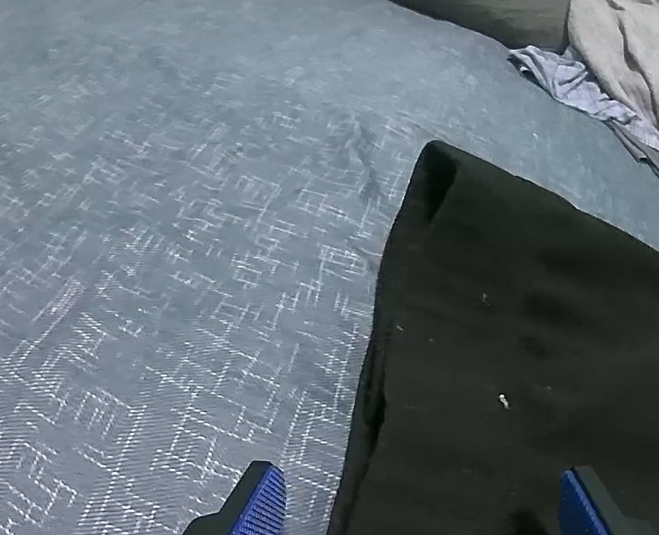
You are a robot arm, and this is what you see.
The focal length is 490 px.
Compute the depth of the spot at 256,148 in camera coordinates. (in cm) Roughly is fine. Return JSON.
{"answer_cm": 29}

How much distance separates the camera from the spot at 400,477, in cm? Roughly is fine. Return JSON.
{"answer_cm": 13}

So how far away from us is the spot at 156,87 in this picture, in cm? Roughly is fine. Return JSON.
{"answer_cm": 33}

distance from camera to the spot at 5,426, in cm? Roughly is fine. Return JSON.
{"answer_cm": 13}

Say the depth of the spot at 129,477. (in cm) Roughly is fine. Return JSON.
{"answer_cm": 14}

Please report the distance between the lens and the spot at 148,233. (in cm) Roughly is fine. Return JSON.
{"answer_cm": 22}

